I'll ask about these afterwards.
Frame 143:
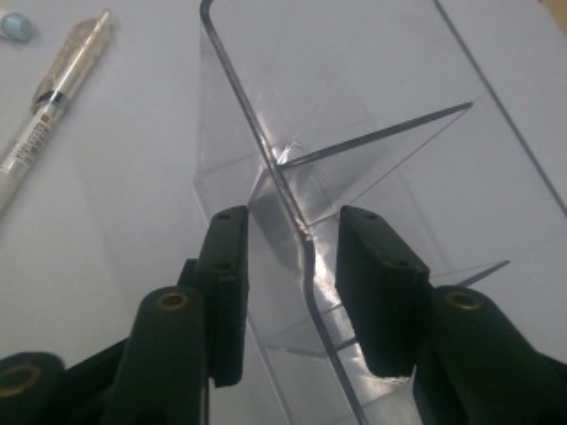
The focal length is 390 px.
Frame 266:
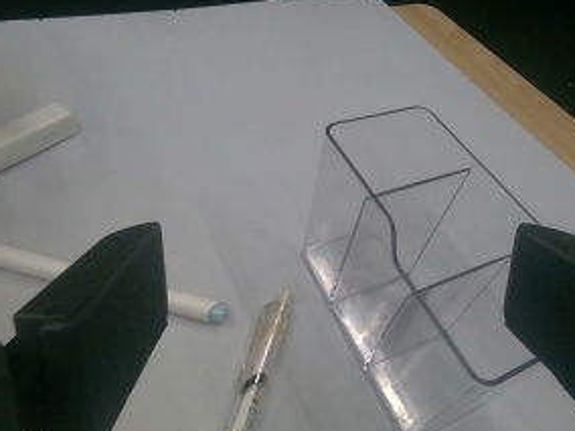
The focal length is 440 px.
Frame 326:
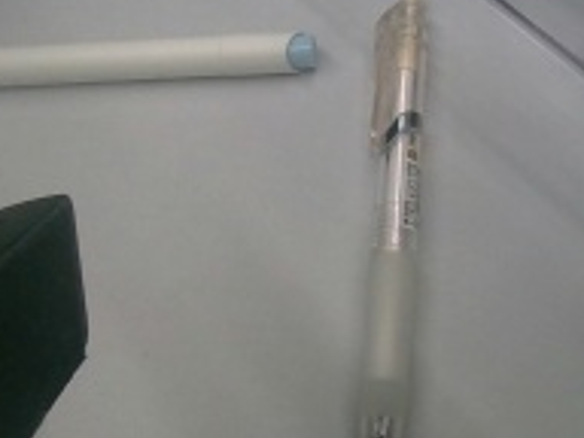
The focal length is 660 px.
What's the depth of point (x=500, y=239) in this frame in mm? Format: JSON {"value_mm": 169}
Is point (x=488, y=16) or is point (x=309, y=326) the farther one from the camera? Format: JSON {"value": "point (x=488, y=16)"}
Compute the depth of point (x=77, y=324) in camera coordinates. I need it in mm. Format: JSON {"value_mm": 89}
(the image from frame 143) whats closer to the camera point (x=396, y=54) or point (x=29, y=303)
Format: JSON {"value": "point (x=29, y=303)"}
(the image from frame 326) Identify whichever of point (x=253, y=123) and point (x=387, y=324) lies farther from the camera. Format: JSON {"value": "point (x=253, y=123)"}
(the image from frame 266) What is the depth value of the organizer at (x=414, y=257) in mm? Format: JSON {"value_mm": 267}
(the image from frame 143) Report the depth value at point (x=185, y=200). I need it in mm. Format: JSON {"value_mm": 173}
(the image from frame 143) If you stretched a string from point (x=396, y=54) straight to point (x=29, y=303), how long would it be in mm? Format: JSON {"value_mm": 230}
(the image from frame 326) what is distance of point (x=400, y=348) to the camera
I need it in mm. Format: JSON {"value_mm": 155}
